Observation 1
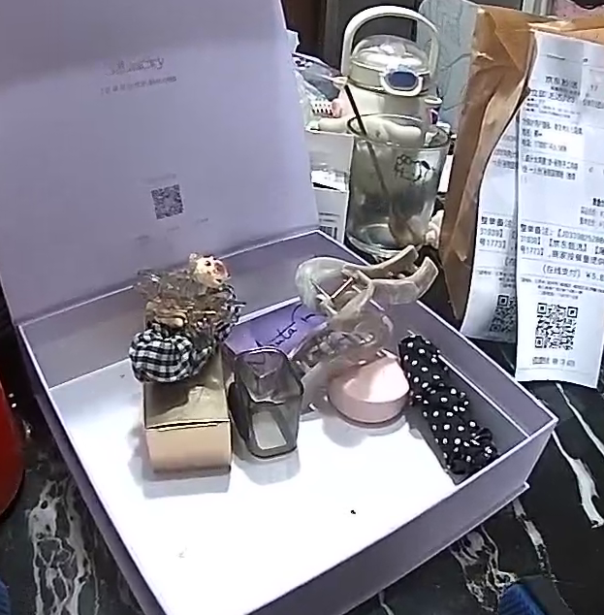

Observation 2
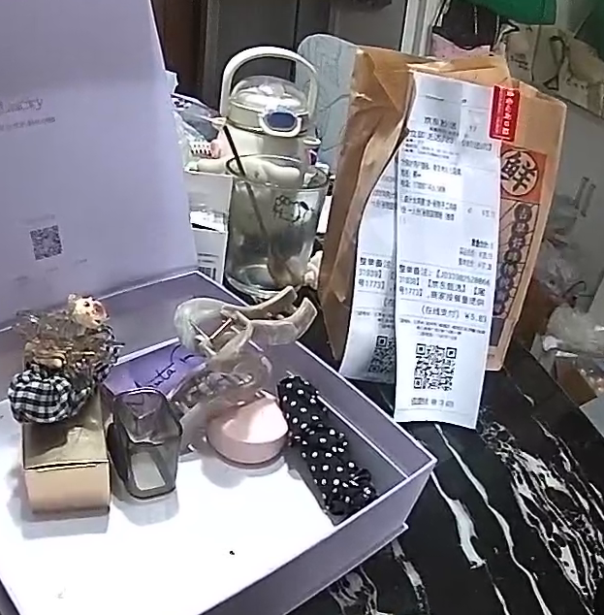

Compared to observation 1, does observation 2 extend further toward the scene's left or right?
Right

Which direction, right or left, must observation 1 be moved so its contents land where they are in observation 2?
Left

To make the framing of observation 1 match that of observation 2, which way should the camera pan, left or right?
Right

